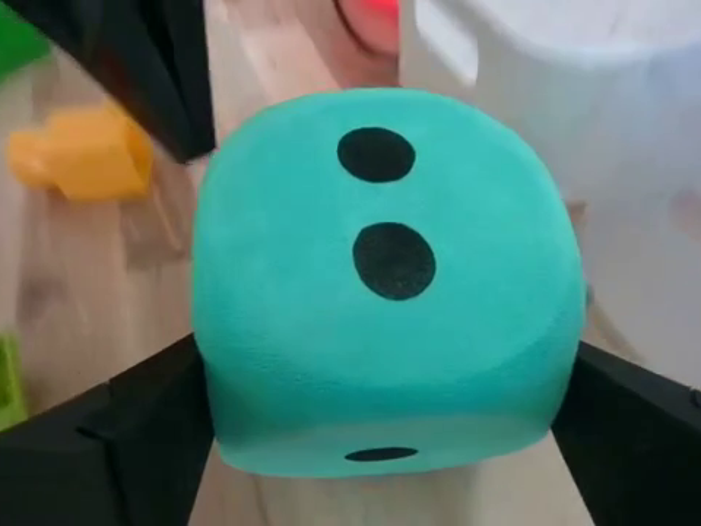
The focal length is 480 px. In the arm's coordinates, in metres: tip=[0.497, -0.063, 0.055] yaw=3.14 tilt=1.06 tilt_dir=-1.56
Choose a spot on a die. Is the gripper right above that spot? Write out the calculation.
Die: pixel (373, 278)
Where the gripper would land: (384, 345)
Gap right in the picture ≈ -0.004 m
Gap up in the picture ≈ -0.007 m, ignoring height (the point only appears above the landing spot because of the viewpoint)
Picture right, in the arm's axes = (cos(yaw), sin(yaw)) = (cos(3.14), sin(3.14)) = (-1.000, 0.002)
Picture up, in the arm's axes = (-sin(yaw), cos(yaw)) = (-0.002, -1.000)
Move = gap right × picture right + gap up × picture up = -0.004 × (-1.000, 0.002) + (-0.007) × (-0.002, -1.000) = (0.004, 0.007) m
New position = tip + move = (0.497, -0.063) + (0.004, 0.007) = (0.501, -0.056) m
Length of the move = √(0.004² + 0.007²) = 0.008 m
Lined up (within 0.02 m)? 0.008 < 0.02, so yes
